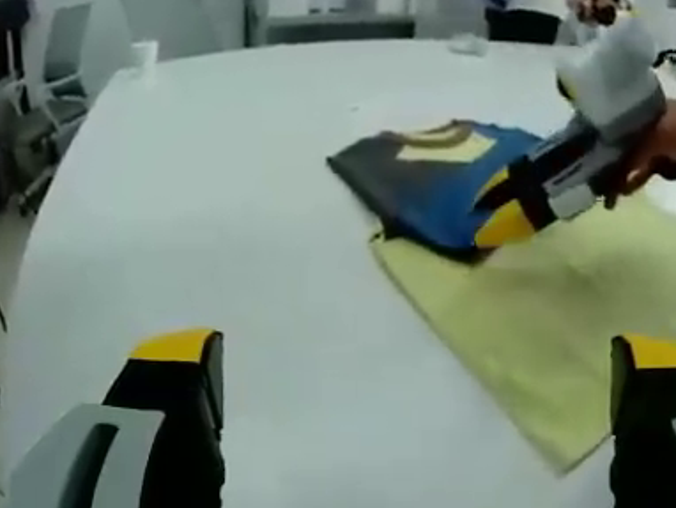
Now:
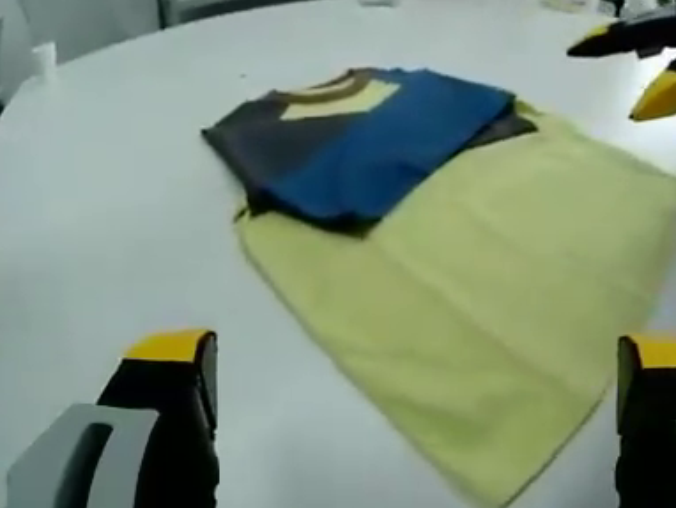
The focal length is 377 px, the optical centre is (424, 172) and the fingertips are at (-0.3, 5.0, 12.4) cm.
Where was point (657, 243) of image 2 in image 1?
out of view
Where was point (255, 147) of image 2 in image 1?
[382, 181]
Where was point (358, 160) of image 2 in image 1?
[469, 202]
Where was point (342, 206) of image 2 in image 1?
[460, 239]
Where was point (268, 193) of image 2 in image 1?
[399, 222]
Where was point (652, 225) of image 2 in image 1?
out of view
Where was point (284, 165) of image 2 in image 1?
[408, 199]
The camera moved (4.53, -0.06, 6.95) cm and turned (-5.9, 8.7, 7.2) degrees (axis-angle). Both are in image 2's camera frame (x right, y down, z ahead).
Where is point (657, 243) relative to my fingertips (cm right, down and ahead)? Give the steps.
Match in image 1: out of view, so can't triangulate
Depth ~ 26.1 cm
Right of the camera ~ 19.0 cm
Down from the camera ~ 5.7 cm
From the fingertips = (right, down, depth) - fingertips = (19.0, 5.7, 26.1) - (-0.3, 5.0, 12.4) = (19.3, 0.7, 13.7) cm
Between the fingers? no
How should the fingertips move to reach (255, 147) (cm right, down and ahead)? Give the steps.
Match in image 1: (382, 181)
Lens distortion: too large to triangulate
Depth ~ 31.6 cm
Right of the camera ~ -15.3 cm
Down from the camera ~ -2.3 cm
From the fingertips = (right, down, depth) - fingertips = (-15.3, -2.3, 31.6) - (-0.3, 5.0, 12.4) = (-15.0, -7.3, 19.2) cm
Between the fingers? no
